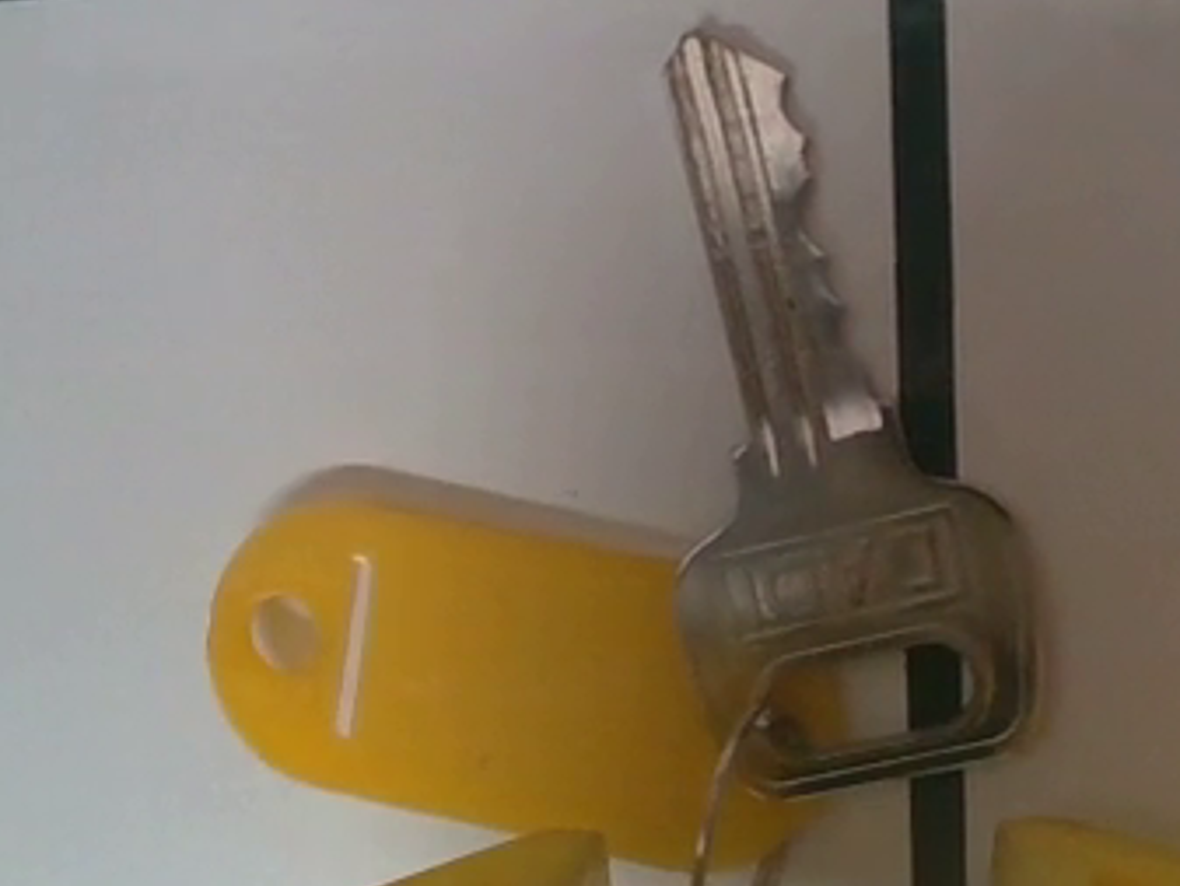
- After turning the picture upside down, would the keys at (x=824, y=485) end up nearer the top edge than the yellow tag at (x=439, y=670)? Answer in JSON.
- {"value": "no"}
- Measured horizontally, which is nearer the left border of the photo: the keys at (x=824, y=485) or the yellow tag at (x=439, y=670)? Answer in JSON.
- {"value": "the yellow tag"}
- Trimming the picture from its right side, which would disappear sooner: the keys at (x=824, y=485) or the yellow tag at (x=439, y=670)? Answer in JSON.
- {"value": "the keys"}
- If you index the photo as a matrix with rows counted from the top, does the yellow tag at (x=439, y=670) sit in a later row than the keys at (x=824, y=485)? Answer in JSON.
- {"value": "yes"}
